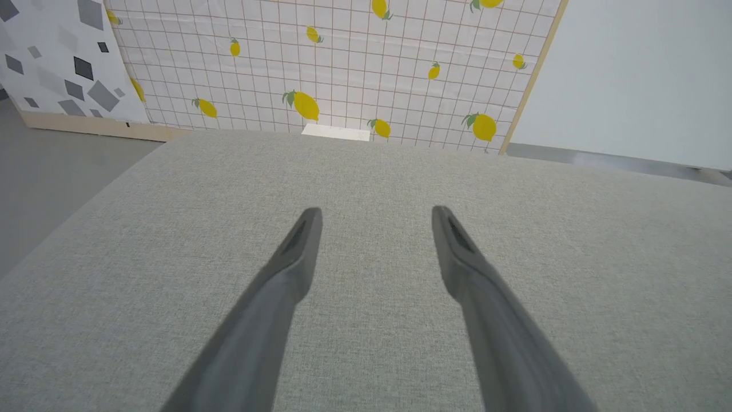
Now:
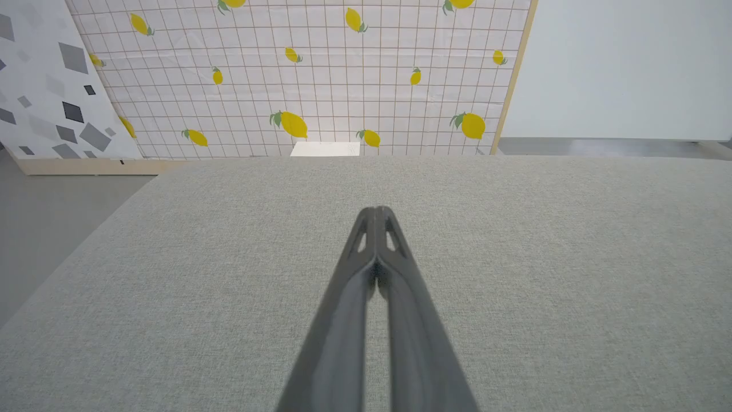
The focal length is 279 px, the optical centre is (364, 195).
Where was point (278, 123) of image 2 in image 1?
[290, 103]
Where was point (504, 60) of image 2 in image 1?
[524, 65]
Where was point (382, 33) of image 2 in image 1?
[406, 23]
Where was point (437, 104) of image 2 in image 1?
[452, 101]
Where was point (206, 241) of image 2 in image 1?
[225, 207]
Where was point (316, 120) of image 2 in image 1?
[329, 104]
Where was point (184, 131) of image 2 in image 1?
[194, 100]
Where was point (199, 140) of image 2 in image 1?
[209, 111]
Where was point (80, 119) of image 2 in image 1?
[90, 76]
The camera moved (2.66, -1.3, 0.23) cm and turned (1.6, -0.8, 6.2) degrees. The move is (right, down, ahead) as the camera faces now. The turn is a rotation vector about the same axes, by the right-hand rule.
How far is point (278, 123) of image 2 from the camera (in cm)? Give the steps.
Match in image 1: (290, 103)
Lens distortion: small
Corrected for the turn = (290, 103) rotated by (-1.6, 0.8, -6.2) degrees = (286, 120)
Shift in x = 286 - 278 = 8 px, too small to triangulate
Depth by eye ≈ 92.8 cm
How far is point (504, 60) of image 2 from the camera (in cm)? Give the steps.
Match in image 1: (524, 65)
Lens distortion: small
Corrected for the turn = (524, 65) rotated by (-1.6, 0.8, -6.2) degrees = (512, 57)
Shift in x = 512 - 504 = 8 px, too small to triangulate
Depth by eye ≈ 80.5 cm
